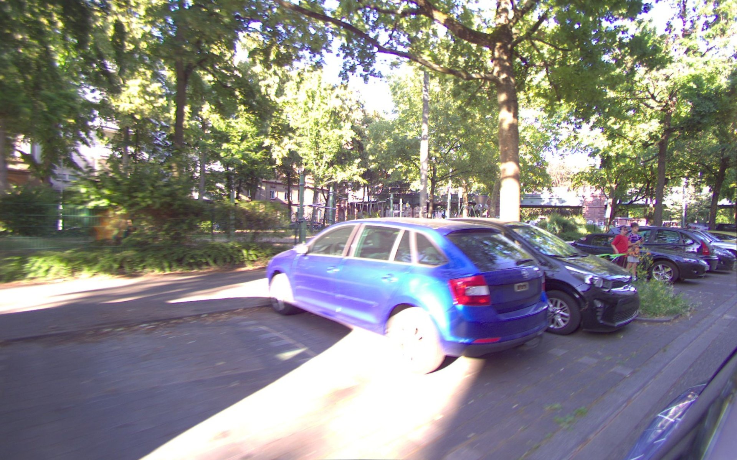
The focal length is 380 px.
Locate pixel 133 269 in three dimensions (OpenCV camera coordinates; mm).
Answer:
(-4840, 887, 8006)

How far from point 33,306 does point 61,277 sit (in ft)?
7.41

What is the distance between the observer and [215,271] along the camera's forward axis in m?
8.48

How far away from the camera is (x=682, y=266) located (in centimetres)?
1016

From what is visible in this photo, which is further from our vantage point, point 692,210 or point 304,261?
point 692,210

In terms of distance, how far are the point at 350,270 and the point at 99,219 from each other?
7.47 metres

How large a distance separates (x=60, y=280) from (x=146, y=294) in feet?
7.22

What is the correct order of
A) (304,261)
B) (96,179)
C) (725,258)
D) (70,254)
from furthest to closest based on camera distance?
1. (725,258)
2. (96,179)
3. (70,254)
4. (304,261)

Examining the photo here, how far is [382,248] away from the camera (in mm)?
4181

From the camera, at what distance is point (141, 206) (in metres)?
8.25

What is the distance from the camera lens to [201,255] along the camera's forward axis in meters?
9.02

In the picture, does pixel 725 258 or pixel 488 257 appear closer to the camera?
pixel 488 257

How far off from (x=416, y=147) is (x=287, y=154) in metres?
21.2

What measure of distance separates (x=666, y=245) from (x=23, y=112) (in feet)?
64.3

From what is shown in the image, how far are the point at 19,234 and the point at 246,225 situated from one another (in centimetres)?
1035

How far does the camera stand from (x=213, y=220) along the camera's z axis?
9.37 m

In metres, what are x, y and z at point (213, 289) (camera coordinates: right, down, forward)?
(-2.62, 1.08, 6.65)

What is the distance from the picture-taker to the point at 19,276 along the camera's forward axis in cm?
684

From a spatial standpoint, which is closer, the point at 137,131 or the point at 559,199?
the point at 137,131

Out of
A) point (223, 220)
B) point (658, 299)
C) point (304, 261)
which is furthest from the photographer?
point (223, 220)

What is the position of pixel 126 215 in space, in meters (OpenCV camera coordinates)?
(-5.62, -0.23, 9.04)

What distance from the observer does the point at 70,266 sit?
295 inches

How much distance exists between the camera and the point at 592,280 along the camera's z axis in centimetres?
497
